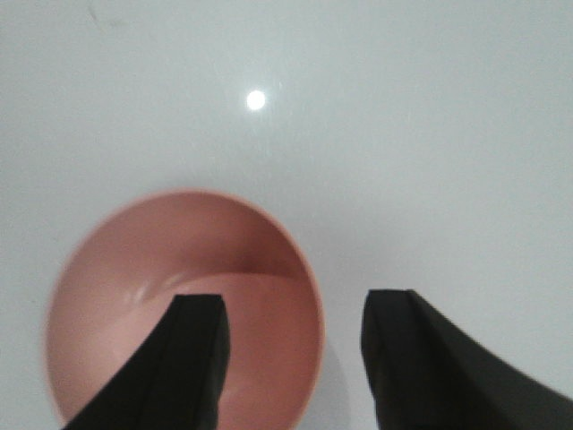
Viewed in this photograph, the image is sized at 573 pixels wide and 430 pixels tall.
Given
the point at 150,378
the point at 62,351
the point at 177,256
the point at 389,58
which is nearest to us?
the point at 150,378

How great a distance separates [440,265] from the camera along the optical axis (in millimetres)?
264

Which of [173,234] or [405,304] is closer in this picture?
[405,304]

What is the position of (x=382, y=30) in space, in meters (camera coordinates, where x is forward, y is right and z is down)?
(0.313, 0.070, -0.122)

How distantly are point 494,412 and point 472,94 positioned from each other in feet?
0.86

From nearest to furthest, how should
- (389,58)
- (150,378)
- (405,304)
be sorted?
(150,378)
(405,304)
(389,58)

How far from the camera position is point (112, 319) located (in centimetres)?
23.4

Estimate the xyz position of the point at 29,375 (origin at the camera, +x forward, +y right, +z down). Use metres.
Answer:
(0.267, -0.152, 0.102)

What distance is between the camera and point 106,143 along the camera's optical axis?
30.8cm

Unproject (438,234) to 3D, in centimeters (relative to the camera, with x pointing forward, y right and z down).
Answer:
(26.9, 9.4, 1.8)

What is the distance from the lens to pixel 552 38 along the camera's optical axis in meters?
0.30

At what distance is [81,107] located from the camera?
1.045 ft

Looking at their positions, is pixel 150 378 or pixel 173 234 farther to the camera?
pixel 173 234

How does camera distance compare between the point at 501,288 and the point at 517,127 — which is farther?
the point at 517,127

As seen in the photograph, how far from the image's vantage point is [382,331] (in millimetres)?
103

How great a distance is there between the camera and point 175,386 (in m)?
0.09

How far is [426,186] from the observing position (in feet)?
0.91

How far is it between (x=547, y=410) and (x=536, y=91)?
0.890 feet

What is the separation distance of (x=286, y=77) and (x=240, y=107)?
0.04 metres

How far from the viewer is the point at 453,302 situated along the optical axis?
257 millimetres

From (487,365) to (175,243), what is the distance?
18.4 cm

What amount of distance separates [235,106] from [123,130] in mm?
80

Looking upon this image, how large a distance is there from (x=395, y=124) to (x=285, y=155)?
0.08m
